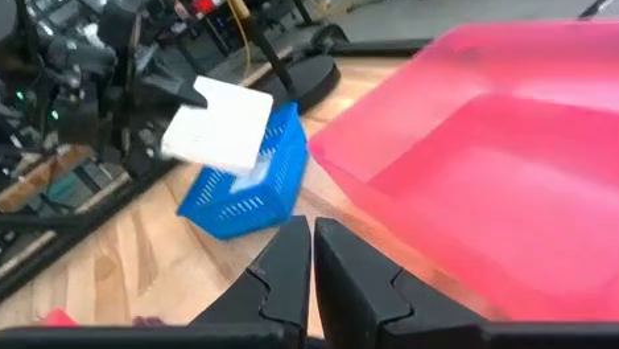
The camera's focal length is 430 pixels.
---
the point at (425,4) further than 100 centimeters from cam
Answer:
yes
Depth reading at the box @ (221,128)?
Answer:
41.3 centimeters
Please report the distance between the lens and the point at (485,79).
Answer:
40.6 centimeters
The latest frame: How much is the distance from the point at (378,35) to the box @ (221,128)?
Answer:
331.6 centimeters
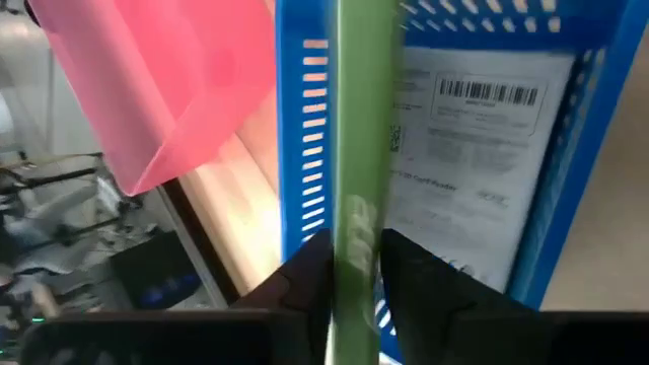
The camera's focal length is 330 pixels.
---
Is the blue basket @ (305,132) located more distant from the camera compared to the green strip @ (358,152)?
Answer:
yes
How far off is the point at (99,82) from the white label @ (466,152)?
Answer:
31.9 centimeters
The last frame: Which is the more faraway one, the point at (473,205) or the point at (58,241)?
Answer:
the point at (58,241)
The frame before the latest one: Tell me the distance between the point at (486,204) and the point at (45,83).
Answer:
37.7 centimeters
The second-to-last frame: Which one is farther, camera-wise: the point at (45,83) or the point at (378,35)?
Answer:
the point at (378,35)
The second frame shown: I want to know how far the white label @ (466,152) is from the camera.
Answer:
14.6 centimeters
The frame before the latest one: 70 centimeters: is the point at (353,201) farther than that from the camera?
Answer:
no
